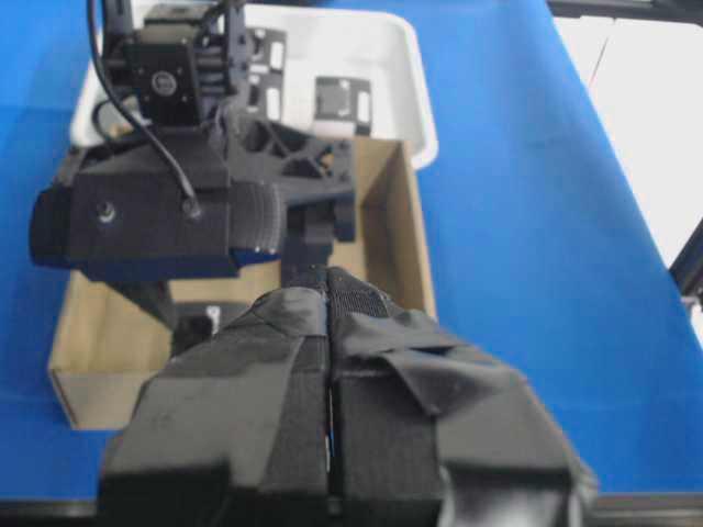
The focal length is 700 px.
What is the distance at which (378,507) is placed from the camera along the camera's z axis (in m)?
0.057

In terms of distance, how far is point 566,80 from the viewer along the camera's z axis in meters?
0.708

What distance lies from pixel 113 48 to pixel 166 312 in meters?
0.126

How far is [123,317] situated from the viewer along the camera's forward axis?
46.3 centimetres

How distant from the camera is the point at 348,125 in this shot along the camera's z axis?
22.13 inches

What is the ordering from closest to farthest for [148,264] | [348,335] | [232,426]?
1. [232,426]
2. [348,335]
3. [148,264]

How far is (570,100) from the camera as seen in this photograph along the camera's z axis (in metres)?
0.686

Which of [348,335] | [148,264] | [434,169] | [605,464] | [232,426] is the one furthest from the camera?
[434,169]

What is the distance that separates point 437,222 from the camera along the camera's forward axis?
1.834 feet

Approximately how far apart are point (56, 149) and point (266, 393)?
556mm

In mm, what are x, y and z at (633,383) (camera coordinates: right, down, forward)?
(202, 86, 478)

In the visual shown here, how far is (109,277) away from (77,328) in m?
0.145

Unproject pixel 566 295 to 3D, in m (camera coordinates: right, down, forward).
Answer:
(0.170, 0.028, 0.522)

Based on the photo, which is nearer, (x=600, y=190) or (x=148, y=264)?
(x=148, y=264)

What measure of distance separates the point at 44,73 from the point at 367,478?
2.165 feet

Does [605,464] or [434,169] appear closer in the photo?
[605,464]

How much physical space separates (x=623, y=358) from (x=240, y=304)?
0.270m

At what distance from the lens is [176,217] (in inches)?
10.75

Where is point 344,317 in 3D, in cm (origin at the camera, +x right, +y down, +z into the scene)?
(0.1, 0.8, 9.6)

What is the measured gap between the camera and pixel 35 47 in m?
0.654

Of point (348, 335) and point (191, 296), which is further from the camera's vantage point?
point (191, 296)

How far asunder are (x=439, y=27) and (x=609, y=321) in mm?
393

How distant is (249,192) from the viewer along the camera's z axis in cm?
28.1
